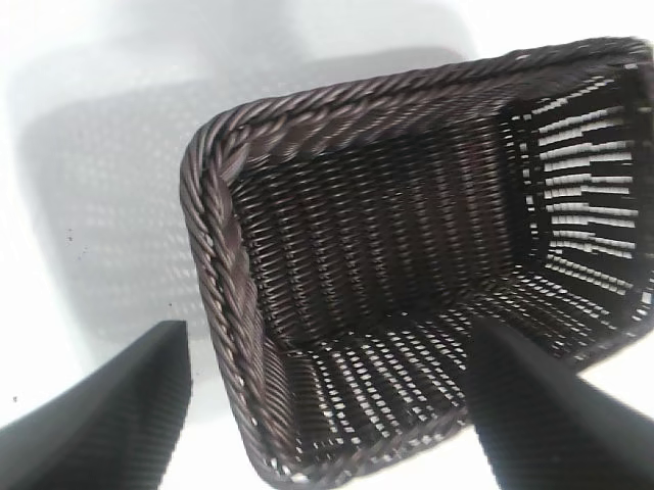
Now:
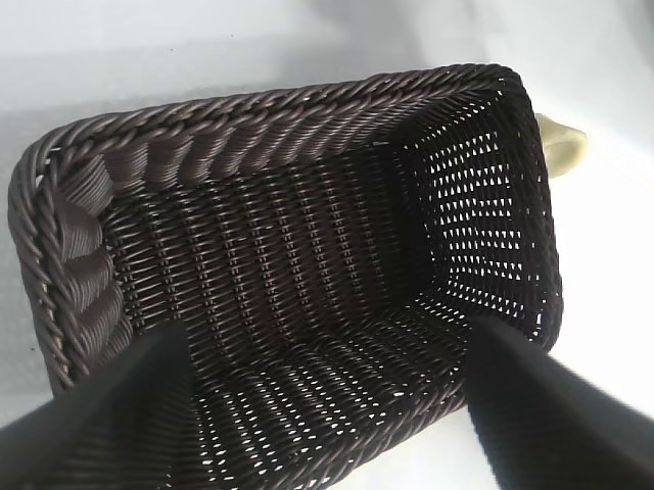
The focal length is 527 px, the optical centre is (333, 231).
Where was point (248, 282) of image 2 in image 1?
[357, 251]
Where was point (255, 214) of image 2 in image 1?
[365, 187]
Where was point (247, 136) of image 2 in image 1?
[377, 116]
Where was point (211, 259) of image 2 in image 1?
[324, 229]
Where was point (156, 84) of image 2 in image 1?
[277, 58]
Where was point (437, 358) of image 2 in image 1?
[540, 332]
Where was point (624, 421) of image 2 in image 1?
on the gripper
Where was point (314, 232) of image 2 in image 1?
[419, 204]
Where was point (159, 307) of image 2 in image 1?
[279, 272]
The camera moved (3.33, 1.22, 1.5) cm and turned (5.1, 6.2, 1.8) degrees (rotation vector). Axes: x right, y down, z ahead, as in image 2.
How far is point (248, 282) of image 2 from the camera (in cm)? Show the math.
In image 1: (357, 251)
Lens distortion: small
With the camera's turn undone = (357, 251) rotated by (-5.1, -6.2, -1.8) degrees = (301, 298)
Parallax in x = 301 - 248 = 53 px
Pixels from centre = 301 - 333 = -32 px
Depth = (focal length × move right - pixels from centre × move ahead) / parallax = (527 × 3.33 - (-32) × 1.5) / 53 = (1754.91 - (-48)) / 53 = 1802.91 / 53 = 34.0 cm
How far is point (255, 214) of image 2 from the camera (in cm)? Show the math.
In image 1: (365, 187)
Lens distortion: small
With the camera's turn undone = (365, 187) rotated by (-5.1, -6.2, -1.8) degrees = (307, 234)
Parallax in x = 307 - 255 = 52 px
Pixels from centre = 307 - 333 = -26 px
Depth = (focal length × move right - pixels from centre × move ahead) / parallax = (527 × 3.33 - (-26) × 1.5) / 52 = (1754.91 - (-39)) / 52 = 1793.91 / 52 = 34.5 cm
